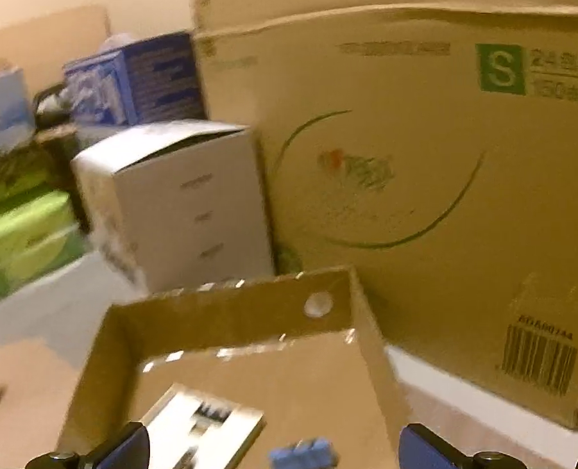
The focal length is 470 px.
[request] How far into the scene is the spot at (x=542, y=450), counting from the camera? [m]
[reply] 0.275 m
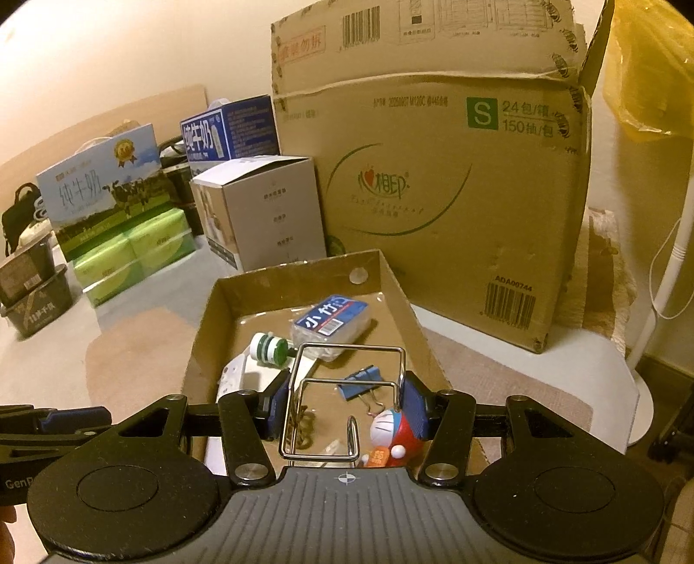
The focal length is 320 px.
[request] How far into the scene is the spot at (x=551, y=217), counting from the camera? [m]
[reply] 0.232 m
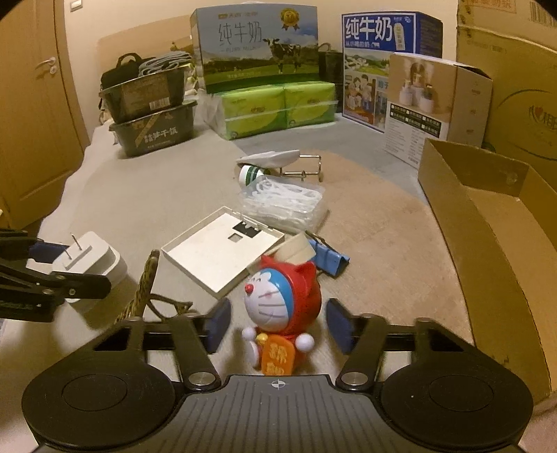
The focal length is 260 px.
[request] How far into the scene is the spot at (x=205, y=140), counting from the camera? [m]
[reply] 0.508 m
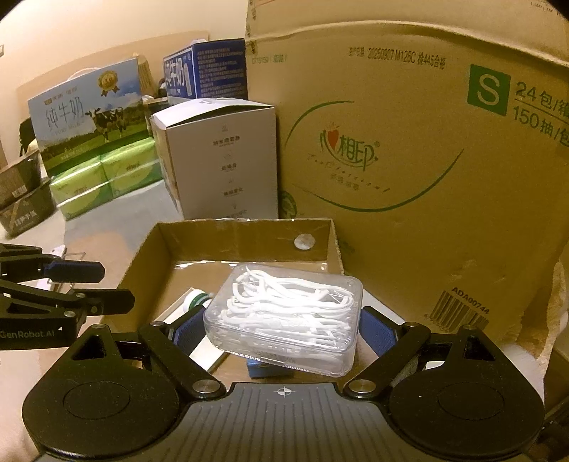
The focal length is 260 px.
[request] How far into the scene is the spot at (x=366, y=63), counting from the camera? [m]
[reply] 0.170 m
